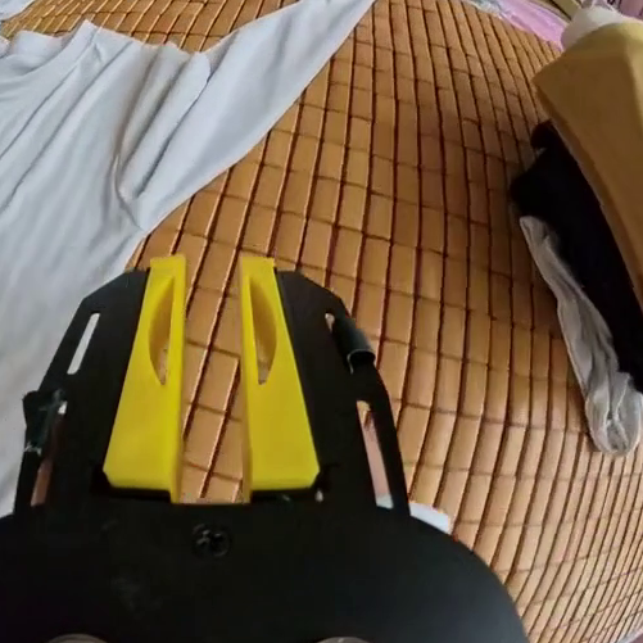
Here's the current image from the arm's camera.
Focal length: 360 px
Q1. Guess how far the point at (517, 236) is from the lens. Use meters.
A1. about 0.314 meters

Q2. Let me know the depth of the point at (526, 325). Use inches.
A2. about 11.7 inches

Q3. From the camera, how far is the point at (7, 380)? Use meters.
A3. about 0.201 meters

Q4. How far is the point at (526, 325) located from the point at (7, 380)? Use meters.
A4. about 0.423 meters

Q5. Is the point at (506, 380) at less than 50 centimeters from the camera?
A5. yes

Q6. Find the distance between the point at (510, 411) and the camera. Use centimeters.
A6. about 28.0 centimeters

